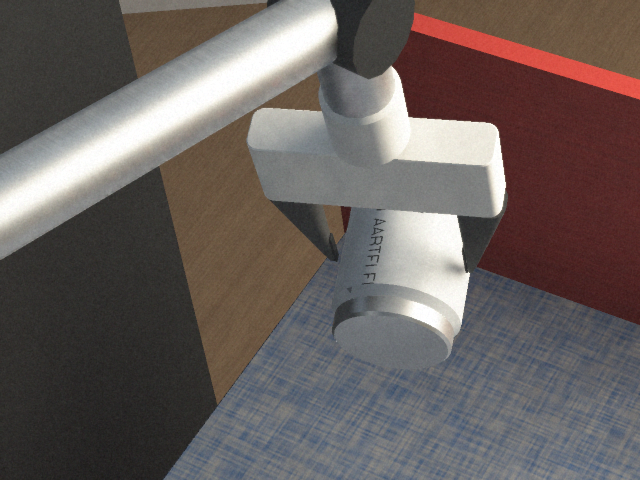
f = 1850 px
> Would you say the point at column 264, row 130 is behind the point at column 43, row 47, depth-wise, from the camera's view?
a. No
b. Yes
a
> Distance to the point at column 522, row 356 exceeds distance to the point at column 7, row 157 by how much?
a. 1410 mm
b. 415 mm
c. 764 mm
c
> The point at column 44, row 59 further away than the jar at column 400, row 287?
a. Yes
b. No
a
